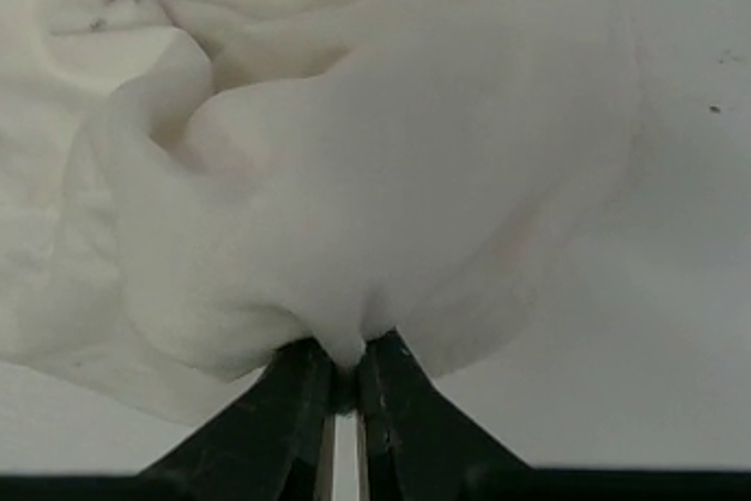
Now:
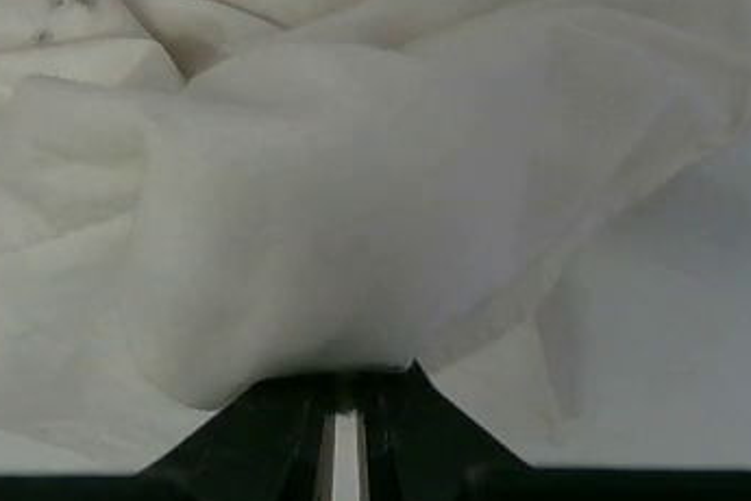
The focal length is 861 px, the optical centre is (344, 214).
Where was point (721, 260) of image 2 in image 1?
[616, 212]
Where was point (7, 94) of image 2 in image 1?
[69, 72]
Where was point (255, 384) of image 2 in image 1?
on the gripper
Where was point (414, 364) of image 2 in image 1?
on the gripper
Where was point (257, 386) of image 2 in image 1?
on the gripper
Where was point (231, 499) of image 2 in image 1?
on the gripper
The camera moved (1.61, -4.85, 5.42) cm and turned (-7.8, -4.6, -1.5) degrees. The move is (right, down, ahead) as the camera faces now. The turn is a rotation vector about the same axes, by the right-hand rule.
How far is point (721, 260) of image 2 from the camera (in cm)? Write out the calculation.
Same point in image 1: (616, 212)
Lens distortion: small
Without the rotation = (616, 212) rotated by (7.8, 4.6, 1.5) degrees = (699, 101)
Disparity in y = 101 − 260 = -159 px
Pixels from centre = 101 − 214 = -113 px
Depth = (focal length × move down − pixels from centre × move ahead) / disparity = (861 × (-4.85) − (-113) × 5.42) / (-159) = (-4175.85 − (-612.46)) / (-159) = -3563.39 / (-159) = 22.4 cm
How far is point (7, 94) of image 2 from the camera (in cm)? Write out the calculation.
Same point in image 1: (69, 72)
Lens distortion: small
Without the rotation = (69, 72) rotated by (7.8, 4.6, 1.5) degrees = (141, -54)
Disparity in y = -54 − 94 = -148 px
Pixels from centre = -54 − 214 = -268 px
Depth = (focal length × move down − pixels from centre × move ahead) / disparity = (861 × (-4.85) − (-268) × 5.42) / (-148) = (-4175.85 − (-1452.56)) / (-148) = -2723.29 / (-148) = 18.4 cm
